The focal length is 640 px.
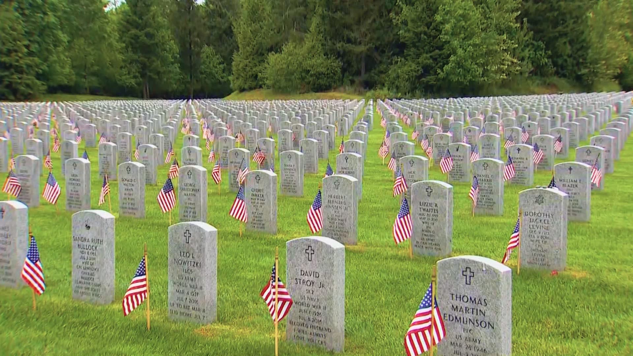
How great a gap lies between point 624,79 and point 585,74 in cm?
1055

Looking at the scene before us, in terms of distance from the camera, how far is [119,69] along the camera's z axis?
72.4 metres

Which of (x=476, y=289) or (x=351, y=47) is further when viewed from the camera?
(x=351, y=47)

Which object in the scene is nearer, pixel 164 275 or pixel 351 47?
pixel 164 275

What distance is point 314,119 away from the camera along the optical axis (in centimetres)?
2608

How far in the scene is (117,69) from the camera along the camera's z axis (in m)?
71.6

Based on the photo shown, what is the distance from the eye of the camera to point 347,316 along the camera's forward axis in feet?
22.4

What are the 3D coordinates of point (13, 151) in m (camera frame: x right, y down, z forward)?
(-9.27, -0.82, 19.48)

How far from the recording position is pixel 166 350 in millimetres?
5977

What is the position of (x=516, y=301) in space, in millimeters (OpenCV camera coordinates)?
(2251, 1392, 7176)

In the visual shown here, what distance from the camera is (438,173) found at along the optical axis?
54.4 ft

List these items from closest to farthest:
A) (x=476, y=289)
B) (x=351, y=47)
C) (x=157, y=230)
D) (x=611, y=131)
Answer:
(x=476, y=289) < (x=157, y=230) < (x=611, y=131) < (x=351, y=47)

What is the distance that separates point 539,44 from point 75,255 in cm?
6560

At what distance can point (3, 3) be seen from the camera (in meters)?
55.2

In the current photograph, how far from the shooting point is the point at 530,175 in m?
14.5

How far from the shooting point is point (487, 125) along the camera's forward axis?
21453 mm

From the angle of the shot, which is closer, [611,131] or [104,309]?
[104,309]

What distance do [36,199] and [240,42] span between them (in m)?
61.2

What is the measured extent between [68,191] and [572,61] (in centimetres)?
6479

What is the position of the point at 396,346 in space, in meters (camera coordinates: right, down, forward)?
(0.77, 1.61, 6.08)

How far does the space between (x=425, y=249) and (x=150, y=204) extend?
6.25 meters

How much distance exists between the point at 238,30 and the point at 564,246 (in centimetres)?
6805

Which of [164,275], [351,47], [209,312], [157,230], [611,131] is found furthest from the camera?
[351,47]
